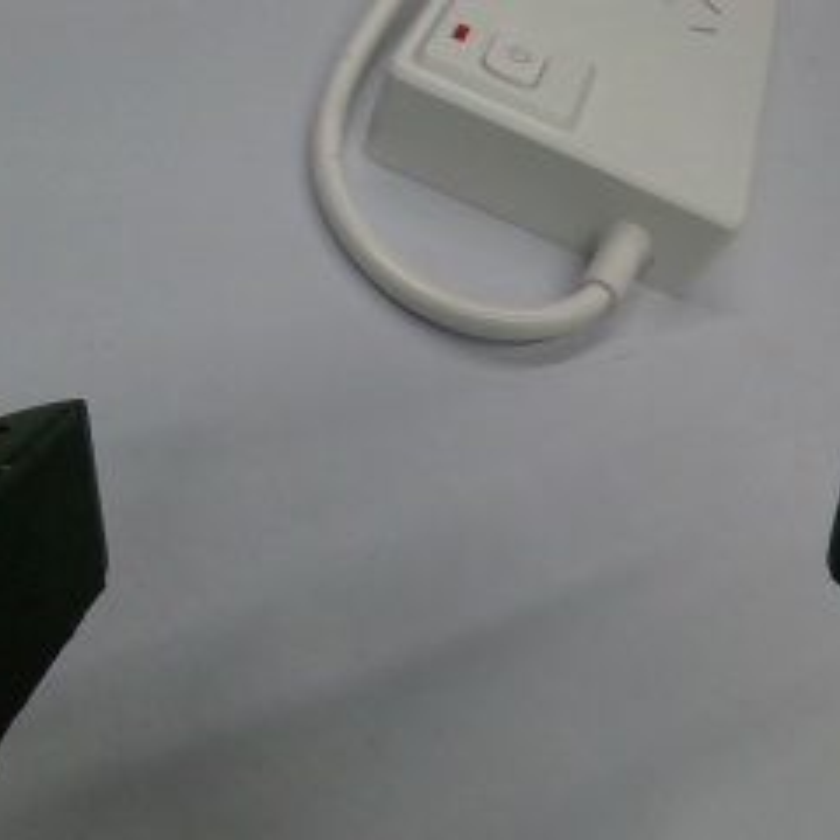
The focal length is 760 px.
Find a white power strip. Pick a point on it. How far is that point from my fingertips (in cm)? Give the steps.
Where the fingertips would meet: at (484, 434), depth ≈ 11.2 cm
White power strip: at (568, 110), depth ≈ 16.8 cm
Forward = object depth - fingertip depth = 16.8 - 11.2 = 5.6 cm
Right of the fingertips ≈ 2.4 cm
Down from the fingertips ≈ -7.1 cm
Straight-line distance = √(forward² + right² + down²) = √(5.6² + 2.4² + (-7.1)²) = 9.4 cm
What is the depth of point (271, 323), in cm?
15.2
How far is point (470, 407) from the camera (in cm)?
15.4
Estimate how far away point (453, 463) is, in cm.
14.6
